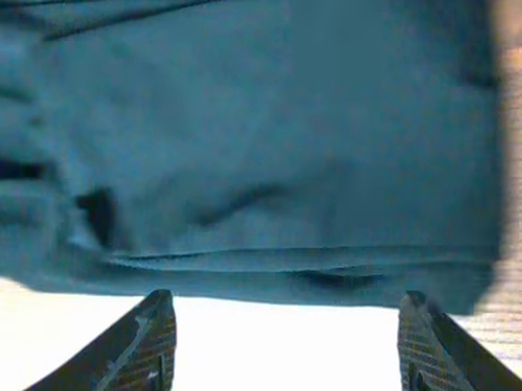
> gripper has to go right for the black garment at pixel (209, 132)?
No.
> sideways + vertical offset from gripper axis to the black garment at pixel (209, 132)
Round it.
Aligning the claw with the black garment at pixel (209, 132) in the gripper's frame takes 0.04 m to the left and 0.02 m down.
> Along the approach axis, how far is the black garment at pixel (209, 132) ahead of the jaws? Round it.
Along the gripper's pointing direction, the black garment at pixel (209, 132) lies ahead of the fingertips by 0.16 m.
